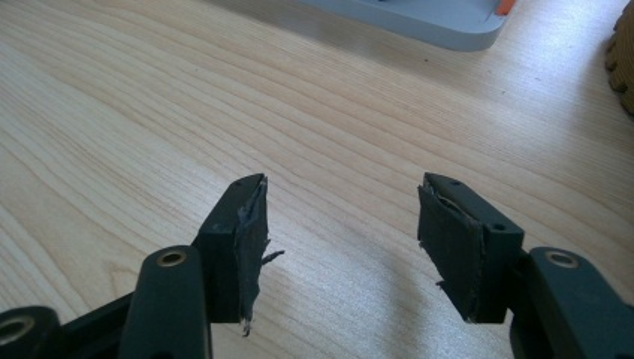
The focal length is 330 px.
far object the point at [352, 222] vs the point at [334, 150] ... the point at [334, 150]
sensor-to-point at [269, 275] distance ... 12.2 cm
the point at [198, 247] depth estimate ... 6.7 cm
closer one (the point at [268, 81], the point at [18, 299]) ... the point at [18, 299]
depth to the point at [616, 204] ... 13.6 cm
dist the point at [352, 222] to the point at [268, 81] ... 10.0 cm
